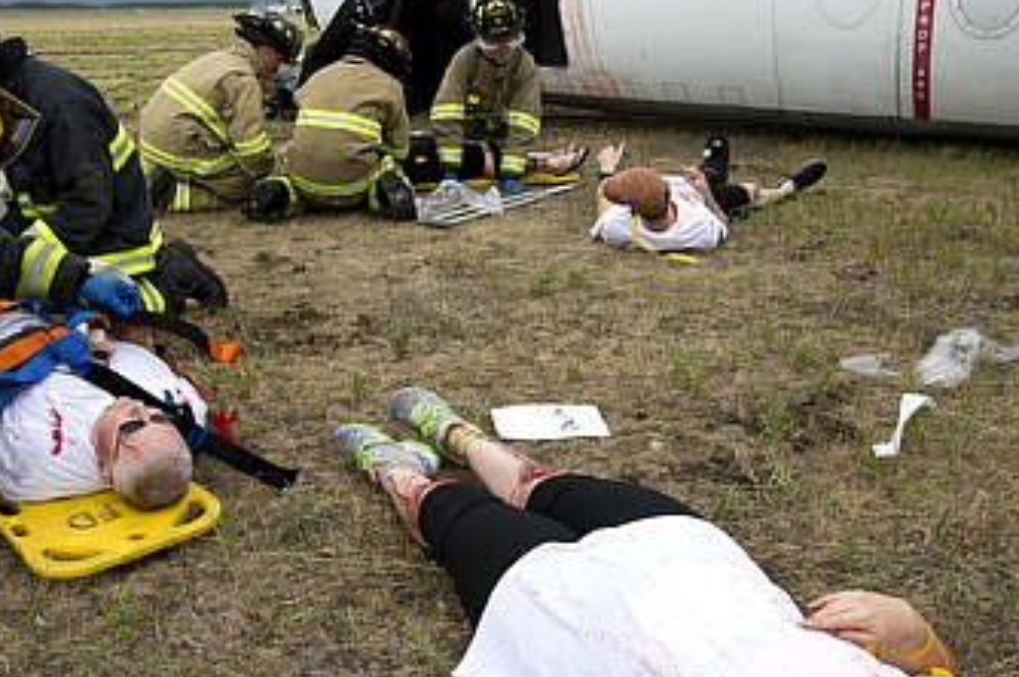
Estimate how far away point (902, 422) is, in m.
4.09
